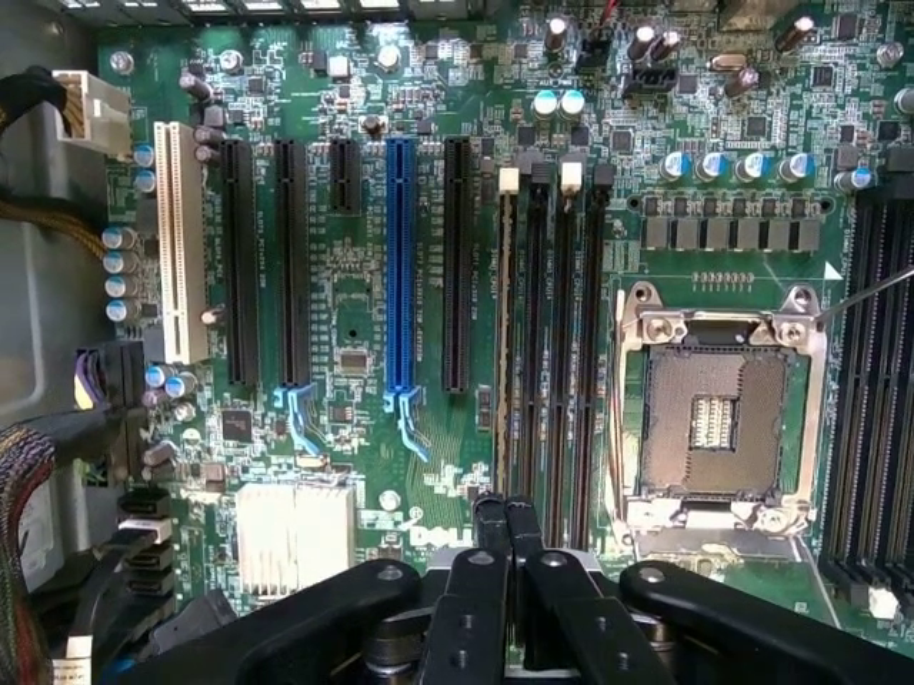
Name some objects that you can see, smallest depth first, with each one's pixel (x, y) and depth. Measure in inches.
1. multicolored cable bundle: [26, 79]; 6.2 in
2. multicolored cable bundle: [89, 391]; 7.2 in
3. white power connector: [104, 127]; 7.7 in
4. green computer motherboard: [459, 224]; 7.8 in
5. black power connector: [119, 364]; 8.1 in

